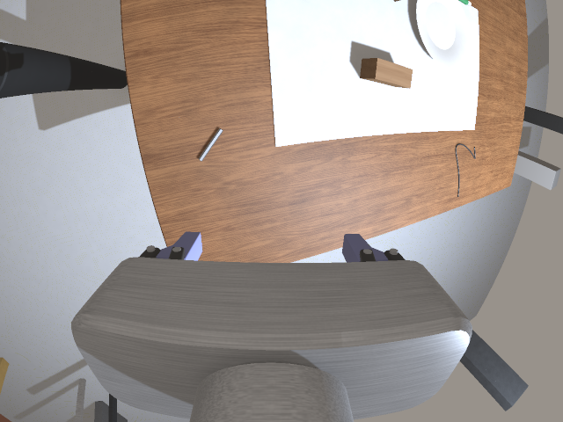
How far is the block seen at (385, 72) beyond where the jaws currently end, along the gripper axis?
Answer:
Close to 28.0 cm.
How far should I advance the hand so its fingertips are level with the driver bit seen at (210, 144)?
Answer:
24.4 cm along the approach axis.
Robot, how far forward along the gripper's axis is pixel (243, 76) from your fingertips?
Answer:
Estimated 25.5 cm.
